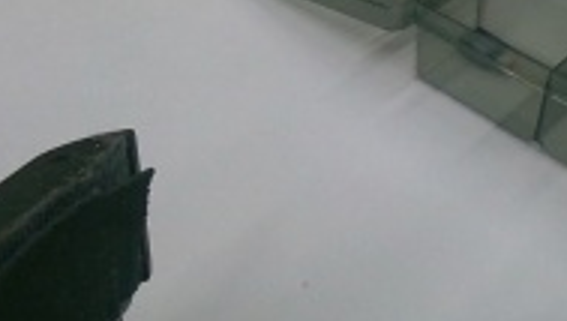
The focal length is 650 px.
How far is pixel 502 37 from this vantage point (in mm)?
287

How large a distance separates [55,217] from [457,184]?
0.625ft

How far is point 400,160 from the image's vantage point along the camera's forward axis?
0.829ft

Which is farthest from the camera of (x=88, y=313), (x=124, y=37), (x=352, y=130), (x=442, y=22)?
(x=124, y=37)

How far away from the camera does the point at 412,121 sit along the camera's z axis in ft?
0.872

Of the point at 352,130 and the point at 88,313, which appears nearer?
the point at 88,313

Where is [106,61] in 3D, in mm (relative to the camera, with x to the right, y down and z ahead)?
(-77, -45, 309)

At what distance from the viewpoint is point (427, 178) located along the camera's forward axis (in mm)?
245

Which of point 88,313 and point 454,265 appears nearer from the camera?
point 88,313

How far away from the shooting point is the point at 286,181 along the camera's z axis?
9.93 inches

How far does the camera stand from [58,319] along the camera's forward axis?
7.5 cm

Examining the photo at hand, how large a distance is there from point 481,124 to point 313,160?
0.233 feet

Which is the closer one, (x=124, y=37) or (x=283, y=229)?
(x=283, y=229)

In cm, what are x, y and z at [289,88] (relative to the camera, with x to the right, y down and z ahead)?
(0.4, -3.2, 28.7)

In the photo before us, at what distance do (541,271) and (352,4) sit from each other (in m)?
0.150

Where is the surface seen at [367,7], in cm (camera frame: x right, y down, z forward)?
(3.9, -7.0, 29.1)

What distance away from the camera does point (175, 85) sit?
0.966 feet

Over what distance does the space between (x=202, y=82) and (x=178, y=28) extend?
0.043 metres

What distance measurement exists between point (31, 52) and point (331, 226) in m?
0.170

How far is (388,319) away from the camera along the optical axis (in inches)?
8.27

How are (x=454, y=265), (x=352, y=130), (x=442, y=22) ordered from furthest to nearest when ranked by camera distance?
(x=352, y=130)
(x=442, y=22)
(x=454, y=265)

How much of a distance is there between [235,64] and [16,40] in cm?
10.5

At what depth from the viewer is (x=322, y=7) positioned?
0.323m
